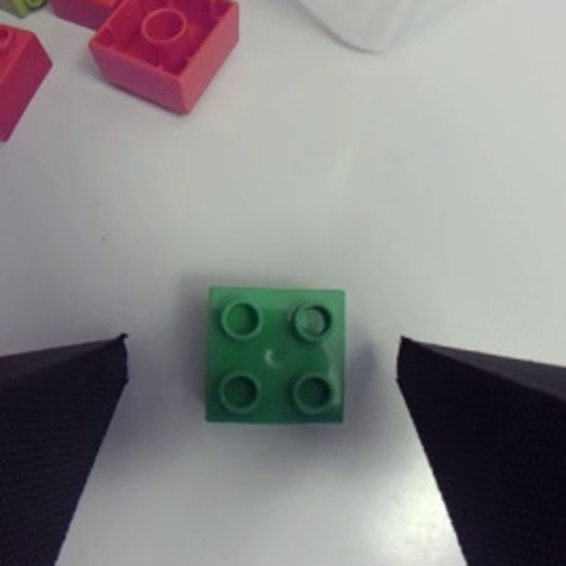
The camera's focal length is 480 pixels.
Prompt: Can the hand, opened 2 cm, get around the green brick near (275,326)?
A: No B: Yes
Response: A

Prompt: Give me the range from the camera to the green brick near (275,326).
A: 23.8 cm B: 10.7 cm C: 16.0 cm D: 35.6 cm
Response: B

